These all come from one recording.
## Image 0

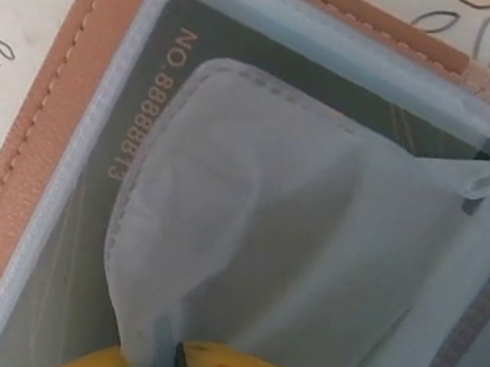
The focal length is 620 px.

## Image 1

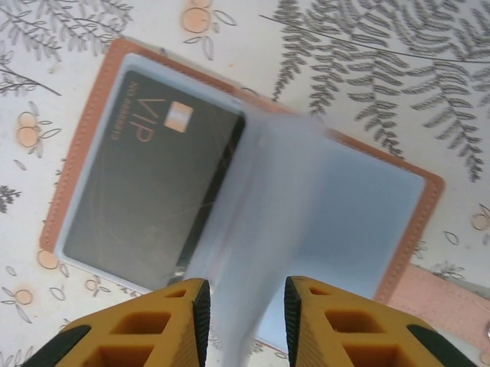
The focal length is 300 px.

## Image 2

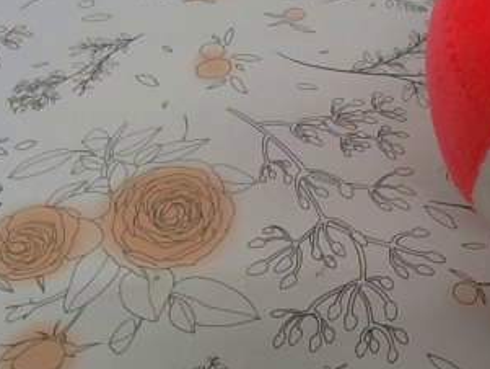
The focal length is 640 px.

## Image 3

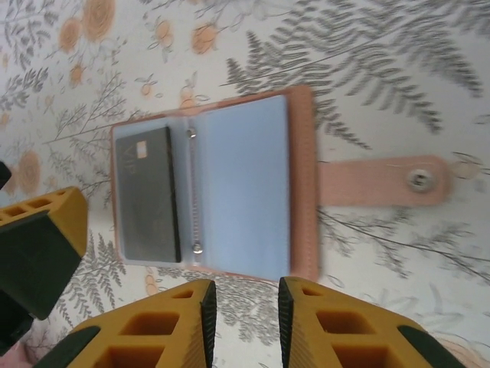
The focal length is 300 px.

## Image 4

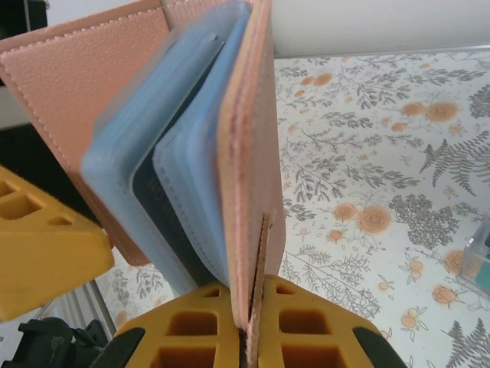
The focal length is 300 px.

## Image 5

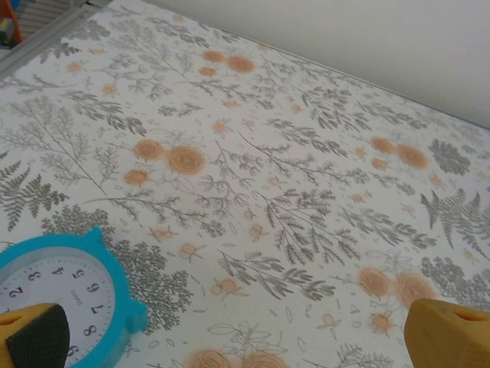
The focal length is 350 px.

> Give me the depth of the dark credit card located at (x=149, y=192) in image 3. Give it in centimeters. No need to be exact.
20
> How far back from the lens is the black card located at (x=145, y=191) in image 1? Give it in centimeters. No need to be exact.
13
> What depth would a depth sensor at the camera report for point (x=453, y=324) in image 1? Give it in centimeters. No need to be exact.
14
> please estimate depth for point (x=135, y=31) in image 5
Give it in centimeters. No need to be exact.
50
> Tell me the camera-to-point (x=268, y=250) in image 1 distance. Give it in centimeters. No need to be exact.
14
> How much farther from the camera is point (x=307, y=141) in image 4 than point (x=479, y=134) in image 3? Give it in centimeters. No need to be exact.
43
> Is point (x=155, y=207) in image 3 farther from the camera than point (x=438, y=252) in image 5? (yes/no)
No
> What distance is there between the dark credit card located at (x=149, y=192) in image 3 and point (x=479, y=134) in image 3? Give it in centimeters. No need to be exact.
18
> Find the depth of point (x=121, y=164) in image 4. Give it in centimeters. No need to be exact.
6
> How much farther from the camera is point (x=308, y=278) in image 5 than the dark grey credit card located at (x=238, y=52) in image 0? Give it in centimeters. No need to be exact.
22
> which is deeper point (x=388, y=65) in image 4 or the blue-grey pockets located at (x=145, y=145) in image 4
point (x=388, y=65) in image 4
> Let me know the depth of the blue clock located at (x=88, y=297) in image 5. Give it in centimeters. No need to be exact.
24
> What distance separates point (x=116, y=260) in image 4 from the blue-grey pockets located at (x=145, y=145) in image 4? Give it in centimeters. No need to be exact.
68
